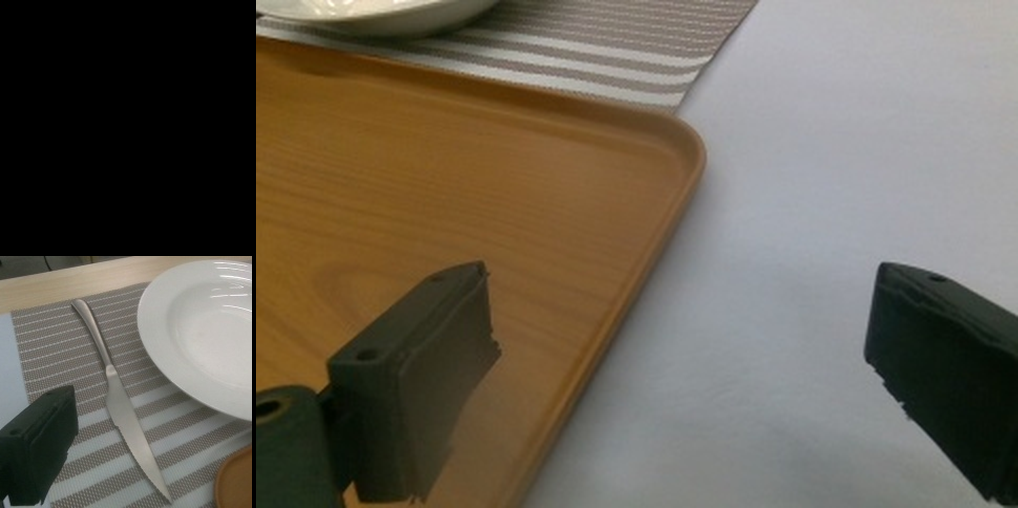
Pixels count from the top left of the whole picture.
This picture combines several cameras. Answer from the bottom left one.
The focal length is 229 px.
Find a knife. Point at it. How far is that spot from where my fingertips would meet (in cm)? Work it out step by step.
Where the fingertips would meet: at (166, 397), depth ≈ 11.4 cm
Knife: at (127, 414), depth ≈ 19.7 cm
Forward = object depth − fingertip depth = 19.7 − 11.4 = 8.3 cm
Right of the fingertips ≈ -2.6 cm
Down from the fingertips ≈ 2.0 cm
Straight-line distance = √(forward² + right² + down²) = √(8.3² + (-2.6)² + 2.0²) = 8.9 cm
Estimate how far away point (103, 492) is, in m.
0.165
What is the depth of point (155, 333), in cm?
20.8
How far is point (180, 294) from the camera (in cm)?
24.9
